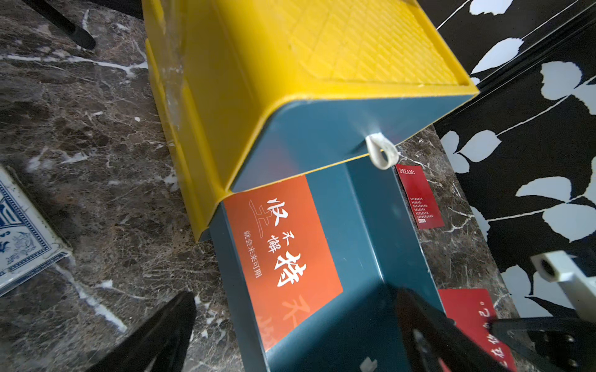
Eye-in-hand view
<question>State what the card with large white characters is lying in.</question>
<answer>It is lying in the open blue and yellow box.</answer>
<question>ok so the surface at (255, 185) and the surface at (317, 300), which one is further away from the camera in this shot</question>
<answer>the surface at (317, 300)</answer>
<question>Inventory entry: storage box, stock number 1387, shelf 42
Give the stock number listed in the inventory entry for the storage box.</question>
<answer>1387</answer>
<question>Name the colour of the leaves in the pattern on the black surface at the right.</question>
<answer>White</answer>
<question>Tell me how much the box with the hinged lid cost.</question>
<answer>I can't tell what the box cost from the photo.</answer>
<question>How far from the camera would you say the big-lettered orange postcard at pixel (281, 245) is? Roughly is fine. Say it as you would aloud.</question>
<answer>nineteen centimetres</answer>
